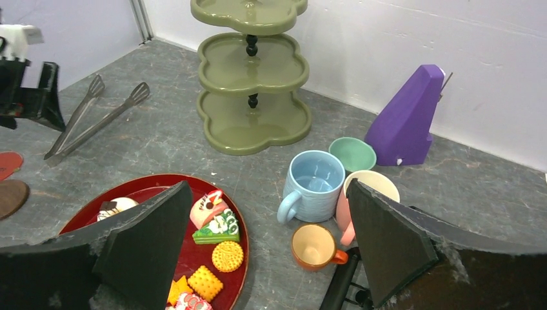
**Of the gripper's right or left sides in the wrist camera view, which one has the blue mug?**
right

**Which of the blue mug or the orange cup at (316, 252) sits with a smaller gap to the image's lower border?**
the orange cup

